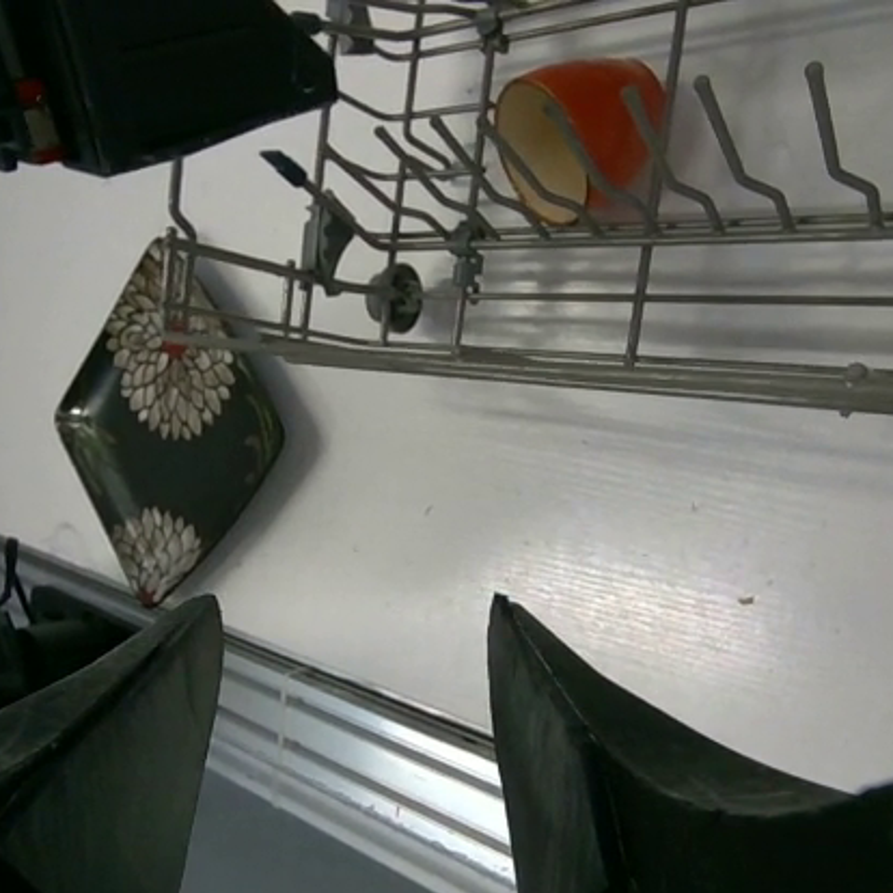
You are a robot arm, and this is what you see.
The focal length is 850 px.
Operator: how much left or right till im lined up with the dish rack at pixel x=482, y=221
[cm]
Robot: 5.1 cm to the right
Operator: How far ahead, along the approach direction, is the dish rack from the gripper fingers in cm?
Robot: 28.0 cm
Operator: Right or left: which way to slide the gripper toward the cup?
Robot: Right
